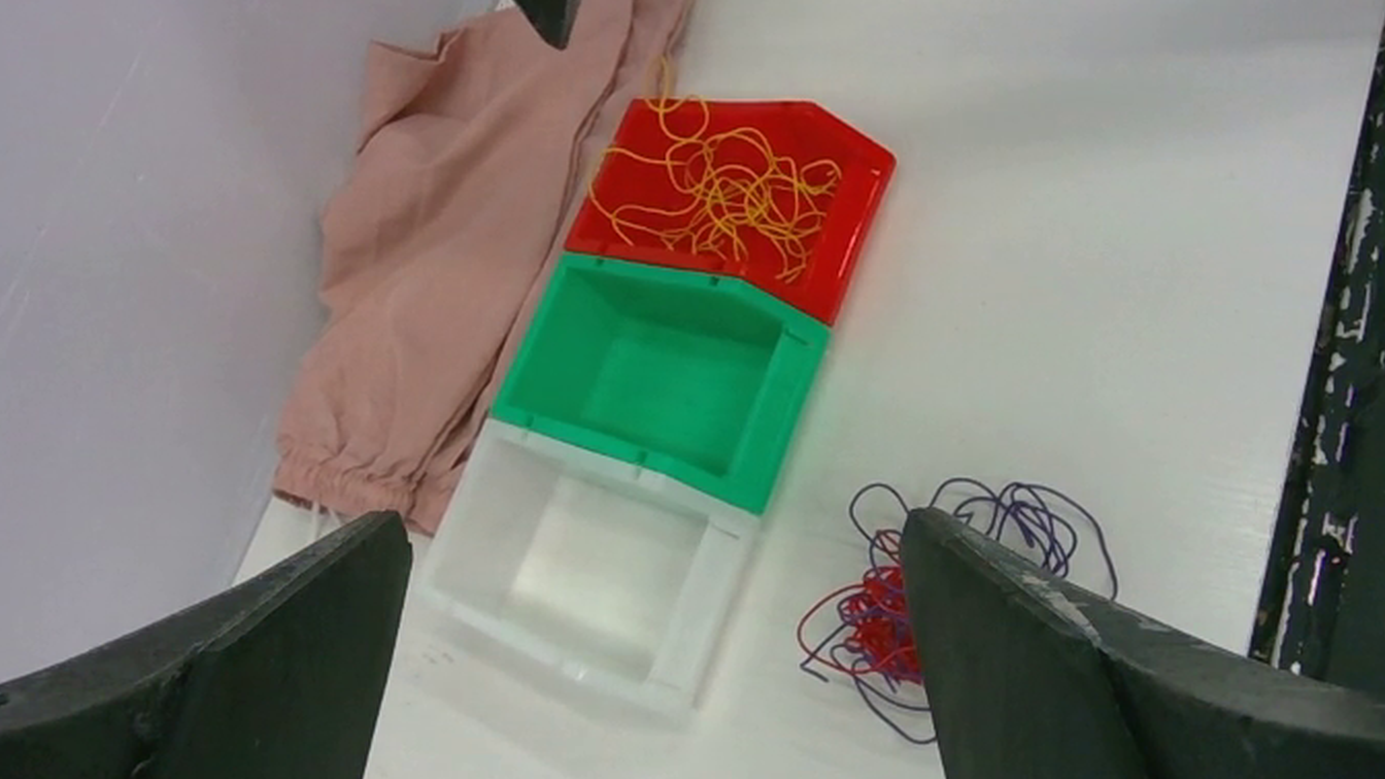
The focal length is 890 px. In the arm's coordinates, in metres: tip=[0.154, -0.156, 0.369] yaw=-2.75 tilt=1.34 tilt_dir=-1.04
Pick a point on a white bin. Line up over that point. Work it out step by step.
White bin: pixel (586, 561)
Where the gripper would land: (1013, 706)
Offset right in the picture ≈ -0.253 m
Offset up in the picture ≈ 0.105 m
Picture right, in the arm's axes = (cos(yaw), sin(yaw)) = (cos(-2.75), sin(-2.75)) = (-0.924, -0.382)
Picture up, in the arm's axes = (-sin(yaw), cos(yaw)) = (0.382, -0.924)
Move = offset right × picture right + offset up × picture up = -0.253 × (-0.924, -0.382) + 0.105 × (0.382, -0.924) = (0.274, 0.000) m
Target = tip + move = (0.154, -0.156) + (0.274, 0.000) = (0.428, -0.156) m
Distance to move = √(0.274² + 0.000²) = 0.274 m
Lined up before moving (within 0.02 m)? 0.274 ≥ 0.02, so no
